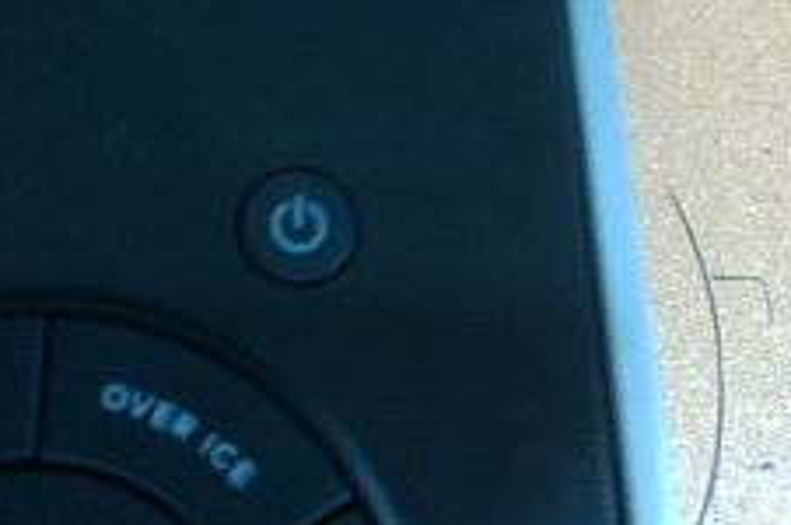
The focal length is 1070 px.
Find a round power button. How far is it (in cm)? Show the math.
Location: (295, 218)
Opposite edges: (243, 227), (355, 227)
Apparent size = 355 - 243 = 112 px
Actual size ≈ 1.1 cm
Distance = focal length × actual size / apparent size = 1070 × 1.1 / 112 = 10.5 cm
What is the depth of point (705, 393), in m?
0.42
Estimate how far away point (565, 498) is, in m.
0.10
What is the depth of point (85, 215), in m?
0.10
